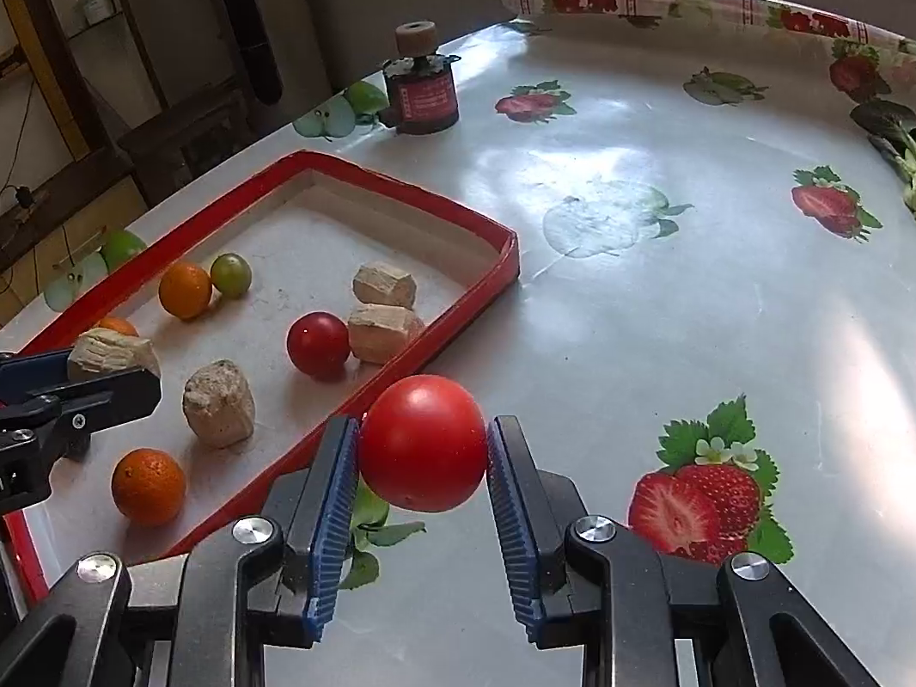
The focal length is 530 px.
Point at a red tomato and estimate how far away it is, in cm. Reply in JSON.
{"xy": [421, 444], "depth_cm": 11.2}
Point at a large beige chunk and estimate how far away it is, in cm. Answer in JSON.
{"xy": [221, 414], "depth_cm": 22.9}
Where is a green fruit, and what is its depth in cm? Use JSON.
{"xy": [230, 273], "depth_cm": 31.0}
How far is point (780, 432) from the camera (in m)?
0.19
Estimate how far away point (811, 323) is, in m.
0.23
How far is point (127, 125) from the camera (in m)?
1.82
